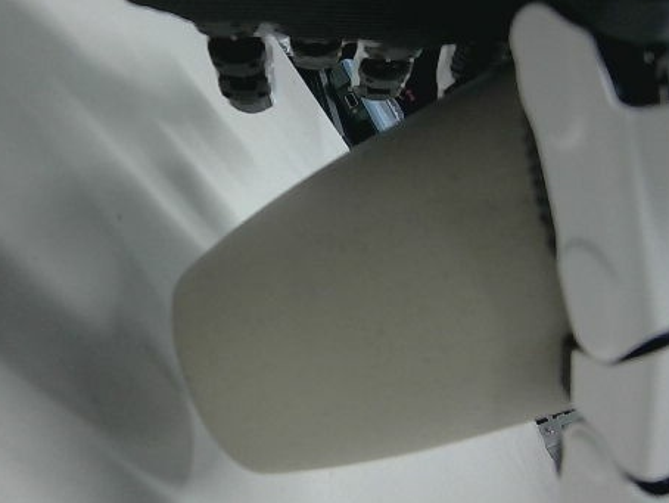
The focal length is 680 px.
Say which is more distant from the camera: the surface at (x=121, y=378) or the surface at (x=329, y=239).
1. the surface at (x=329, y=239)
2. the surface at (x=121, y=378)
2.
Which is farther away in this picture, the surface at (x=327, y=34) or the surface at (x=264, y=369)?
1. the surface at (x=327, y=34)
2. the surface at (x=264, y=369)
2.
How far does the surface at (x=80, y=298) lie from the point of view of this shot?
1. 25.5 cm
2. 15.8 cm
2.
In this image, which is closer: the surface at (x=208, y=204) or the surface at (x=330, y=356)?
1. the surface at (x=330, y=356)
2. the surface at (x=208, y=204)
1.
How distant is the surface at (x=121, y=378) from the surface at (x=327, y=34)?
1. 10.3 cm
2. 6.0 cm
1.
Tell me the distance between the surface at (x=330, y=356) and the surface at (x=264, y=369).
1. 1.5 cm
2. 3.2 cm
1.
